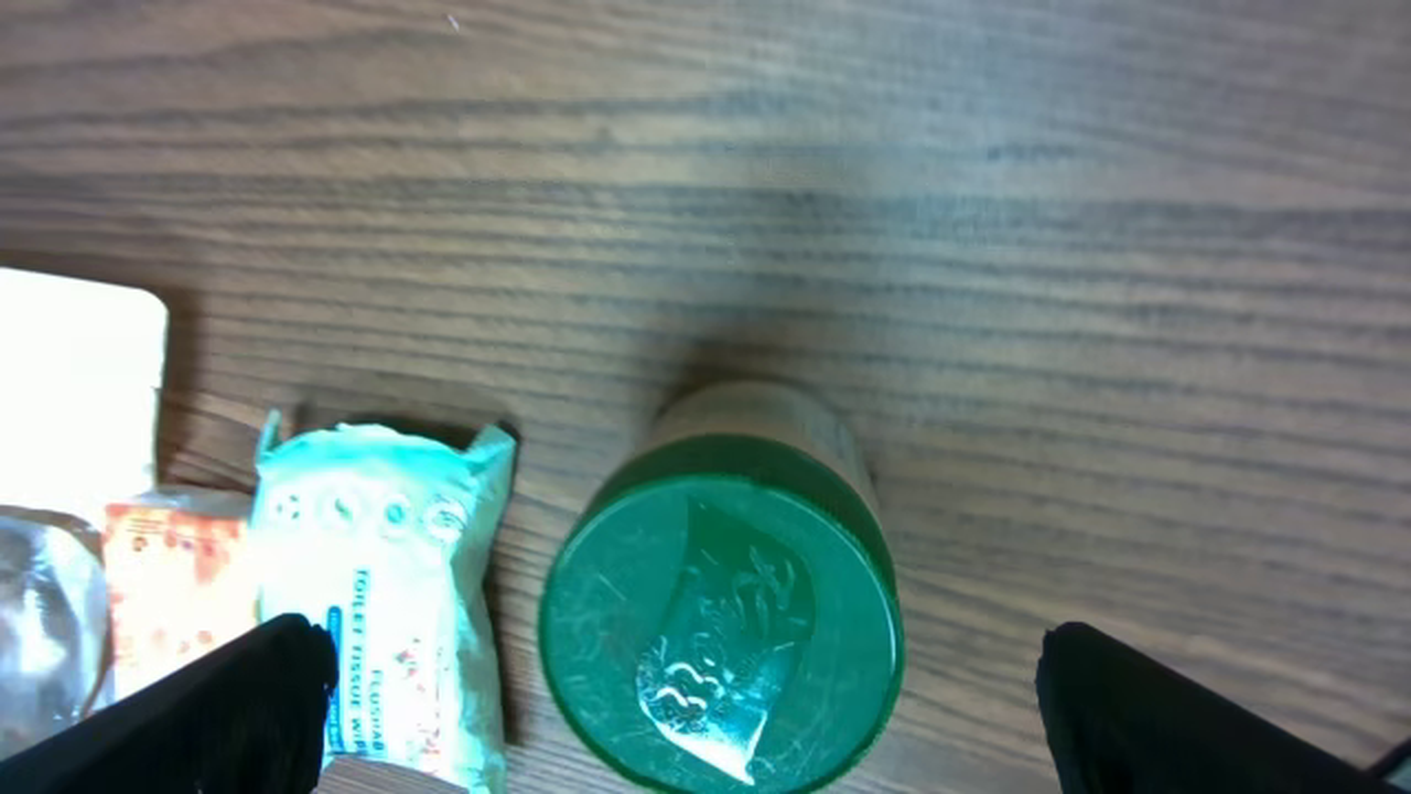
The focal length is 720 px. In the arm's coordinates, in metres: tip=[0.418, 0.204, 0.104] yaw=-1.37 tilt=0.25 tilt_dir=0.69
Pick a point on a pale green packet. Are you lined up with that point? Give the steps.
Pale green packet: pixel (380, 506)
Going straight down, the gripper lands at: (719, 563)
Offset right in the picture: about -0.101 m
Offset up in the picture: about -0.018 m, ignoring height (the point only appears above the landing spot because of the viewpoint)
Picture right, in the arm's axes = (cos(yaw), sin(yaw)) = (cos(-1.37), sin(-1.37)) = (0.199, -0.980)
Picture up, in the arm's axes = (-sin(yaw), cos(yaw)) = (0.980, 0.199)
Move = offset right * picture right + offset up * picture up = -0.101 * (0.199, -0.980) + (-0.018) * (0.980, 0.199) = (-0.038, 0.095) m
New position = tip + move = (0.418, 0.204) + (-0.038, 0.095) = (0.380, 0.299) m
Distance to move = sqrt((-0.038)^2 + 0.095^2) = 0.102 m
Lined up (within 0.02 m)? 0.102 >= 0.02, so no
